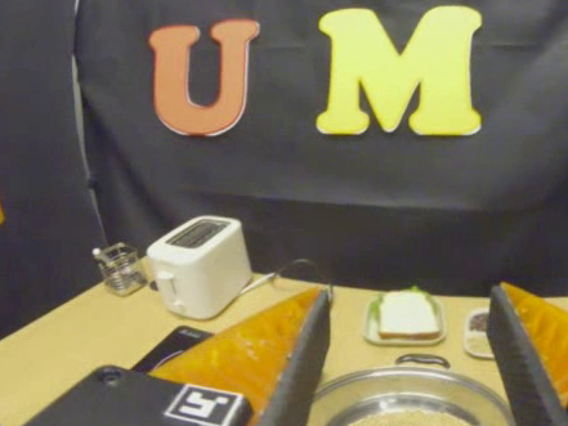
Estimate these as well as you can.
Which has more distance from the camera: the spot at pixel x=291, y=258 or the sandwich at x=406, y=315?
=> spot at pixel x=291, y=258
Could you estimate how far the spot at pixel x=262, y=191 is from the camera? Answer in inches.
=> 38.5
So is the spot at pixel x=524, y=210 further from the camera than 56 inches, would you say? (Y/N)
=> N
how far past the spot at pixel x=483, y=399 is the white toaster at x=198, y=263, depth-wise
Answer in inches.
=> 9.9
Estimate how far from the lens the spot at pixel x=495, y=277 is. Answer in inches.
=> 33.8
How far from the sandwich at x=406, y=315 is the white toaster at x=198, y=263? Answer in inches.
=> 15.1
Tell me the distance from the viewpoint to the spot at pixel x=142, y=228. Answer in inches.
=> 45.4
